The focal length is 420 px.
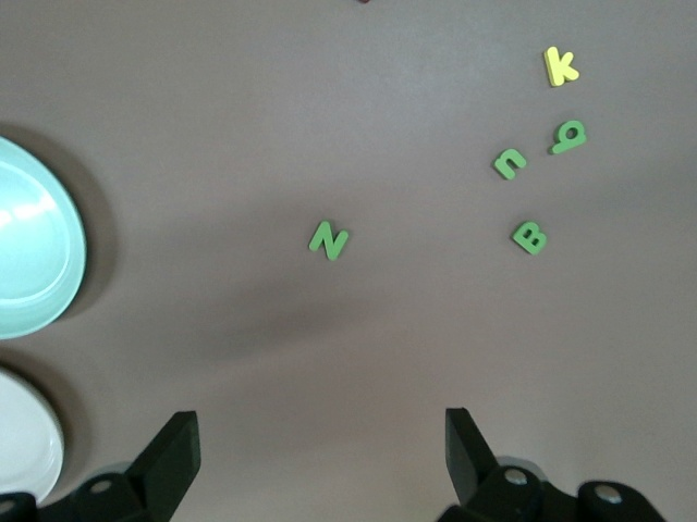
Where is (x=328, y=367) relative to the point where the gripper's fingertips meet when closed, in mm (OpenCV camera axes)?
(-13, 53, 290)

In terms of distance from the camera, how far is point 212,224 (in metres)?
0.408

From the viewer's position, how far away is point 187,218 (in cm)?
40.6

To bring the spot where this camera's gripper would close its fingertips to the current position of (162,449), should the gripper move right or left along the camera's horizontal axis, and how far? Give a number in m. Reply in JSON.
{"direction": "left", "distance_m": 0.044}

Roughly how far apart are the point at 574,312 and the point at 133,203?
460 millimetres

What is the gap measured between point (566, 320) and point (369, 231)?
0.233 metres

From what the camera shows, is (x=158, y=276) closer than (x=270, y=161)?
No

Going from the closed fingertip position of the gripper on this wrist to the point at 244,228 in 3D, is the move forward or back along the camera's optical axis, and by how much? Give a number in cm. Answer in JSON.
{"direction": "forward", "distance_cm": 24.7}

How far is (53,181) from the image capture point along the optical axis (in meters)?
0.367

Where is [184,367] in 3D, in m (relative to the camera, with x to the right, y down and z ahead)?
(-0.178, 0.112, 0.450)

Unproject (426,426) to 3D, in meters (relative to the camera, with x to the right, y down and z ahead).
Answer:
(0.086, 0.187, 0.478)

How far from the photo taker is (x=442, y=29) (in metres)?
0.367

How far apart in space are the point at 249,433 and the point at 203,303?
0.162 metres

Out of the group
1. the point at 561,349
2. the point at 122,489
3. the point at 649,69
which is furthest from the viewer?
the point at 561,349

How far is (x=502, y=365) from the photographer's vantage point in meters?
0.459

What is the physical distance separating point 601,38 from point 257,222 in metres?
0.354

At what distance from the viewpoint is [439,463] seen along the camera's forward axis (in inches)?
19.41

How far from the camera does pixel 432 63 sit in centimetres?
37.4

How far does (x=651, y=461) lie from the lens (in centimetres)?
50.0

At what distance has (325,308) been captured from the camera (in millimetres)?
435

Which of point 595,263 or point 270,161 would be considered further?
point 595,263

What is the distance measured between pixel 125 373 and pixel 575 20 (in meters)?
0.558

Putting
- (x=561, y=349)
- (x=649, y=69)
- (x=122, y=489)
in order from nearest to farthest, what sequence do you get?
(x=122, y=489) < (x=649, y=69) < (x=561, y=349)

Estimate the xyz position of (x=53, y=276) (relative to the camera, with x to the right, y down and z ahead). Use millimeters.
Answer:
(-292, 14, 411)

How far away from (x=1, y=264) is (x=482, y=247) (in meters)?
0.474

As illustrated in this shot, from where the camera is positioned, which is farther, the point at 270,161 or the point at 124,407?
the point at 124,407

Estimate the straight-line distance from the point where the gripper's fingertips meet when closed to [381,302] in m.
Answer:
0.275
